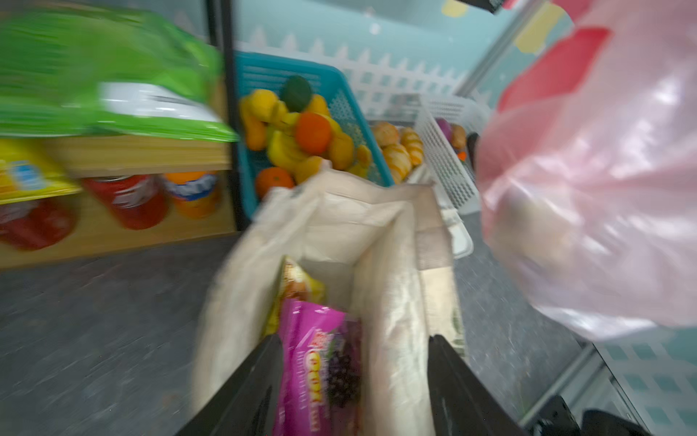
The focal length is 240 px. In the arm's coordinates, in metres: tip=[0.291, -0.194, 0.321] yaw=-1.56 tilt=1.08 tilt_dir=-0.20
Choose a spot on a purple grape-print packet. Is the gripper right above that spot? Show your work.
Purple grape-print packet: pixel (313, 359)
Going straight down, the gripper lands at: (268, 372)
Gap right in the picture ~ 0.023 m
Gap up in the picture ~ 0.006 m
Picture right, in the arm's axes = (cos(yaw), sin(yaw)) = (cos(-1.56), sin(-1.56)) = (0.011, -1.000)
Picture up, in the arm's axes = (-sin(yaw), cos(yaw)) = (1.000, 0.011)
Move = gap right * picture right + gap up * picture up = 0.023 * (0.011, -1.000) + 0.006 * (1.000, 0.011) = (0.006, -0.023) m
Goal = tip + move = (0.291, -0.194) + (0.006, -0.023) = (0.297, -0.217) m
Distance to move = sqrt(0.006**2 + (-0.023)**2) = 0.024 m
Lined up (within 0.02 m)? 0.024 >= 0.02, so no
